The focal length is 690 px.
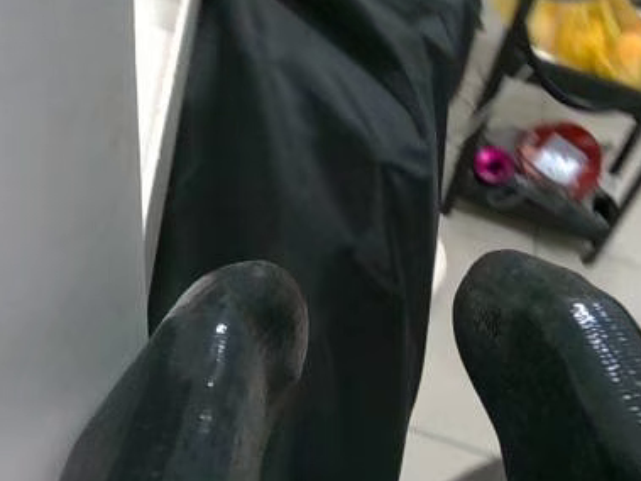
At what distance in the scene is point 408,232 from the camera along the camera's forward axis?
1.034 feet

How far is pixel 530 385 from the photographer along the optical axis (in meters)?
0.075

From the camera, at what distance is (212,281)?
9.1cm

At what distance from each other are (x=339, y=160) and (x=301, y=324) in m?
0.233

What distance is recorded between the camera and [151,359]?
0.070 m

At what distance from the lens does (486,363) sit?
0.293 ft

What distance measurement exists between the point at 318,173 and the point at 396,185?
0.136 ft

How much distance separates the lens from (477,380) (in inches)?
3.71

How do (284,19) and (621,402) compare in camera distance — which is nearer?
(621,402)

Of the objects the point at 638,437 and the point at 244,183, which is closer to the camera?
the point at 638,437

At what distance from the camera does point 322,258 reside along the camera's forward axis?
0.922ft

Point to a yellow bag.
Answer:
[599,36]

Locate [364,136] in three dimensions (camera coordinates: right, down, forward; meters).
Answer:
(0.022, -0.050, 0.337)

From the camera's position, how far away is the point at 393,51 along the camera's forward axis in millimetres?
354

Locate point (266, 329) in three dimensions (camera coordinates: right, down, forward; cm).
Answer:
(-0.7, 1.1, 8.4)

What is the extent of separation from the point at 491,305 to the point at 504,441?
17 millimetres

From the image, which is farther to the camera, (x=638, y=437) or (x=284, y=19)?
(x=284, y=19)
